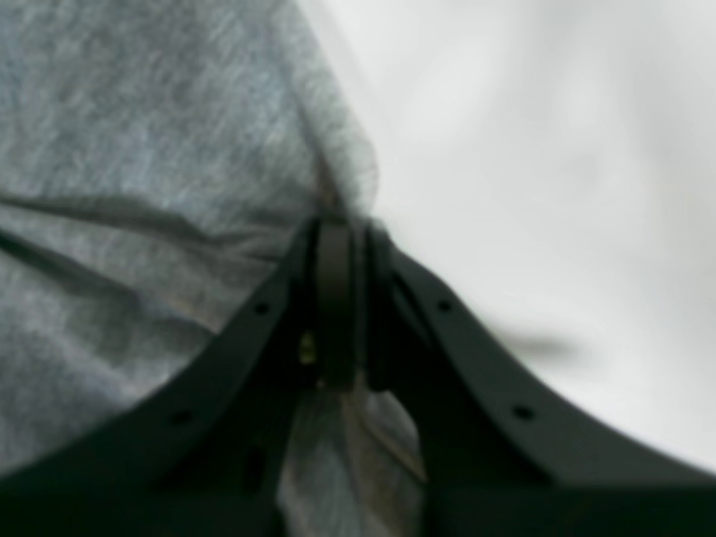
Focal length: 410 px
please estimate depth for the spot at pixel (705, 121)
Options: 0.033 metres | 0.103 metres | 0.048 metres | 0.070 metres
0.103 metres
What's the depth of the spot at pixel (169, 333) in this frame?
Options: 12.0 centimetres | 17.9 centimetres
12.0 centimetres
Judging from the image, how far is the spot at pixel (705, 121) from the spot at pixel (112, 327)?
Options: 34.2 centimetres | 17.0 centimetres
17.0 centimetres
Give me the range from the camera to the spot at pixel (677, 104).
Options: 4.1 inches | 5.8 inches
4.1 inches
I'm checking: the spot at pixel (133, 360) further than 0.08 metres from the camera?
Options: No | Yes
Yes
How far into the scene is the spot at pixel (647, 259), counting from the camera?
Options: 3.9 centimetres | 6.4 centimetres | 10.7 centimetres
10.7 centimetres
